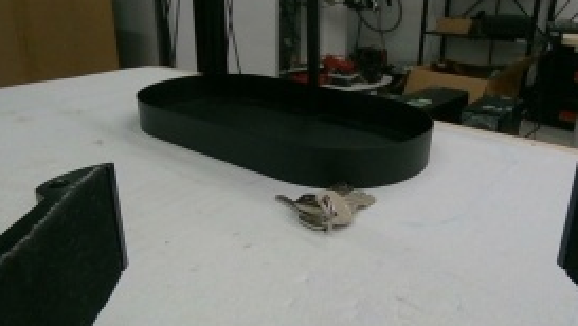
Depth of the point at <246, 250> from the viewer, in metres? 0.246
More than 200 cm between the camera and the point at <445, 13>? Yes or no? Yes
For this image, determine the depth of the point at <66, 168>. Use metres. 0.352
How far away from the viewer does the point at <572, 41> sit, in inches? 49.0
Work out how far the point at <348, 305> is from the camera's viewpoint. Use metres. 0.203
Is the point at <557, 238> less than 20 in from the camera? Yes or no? Yes
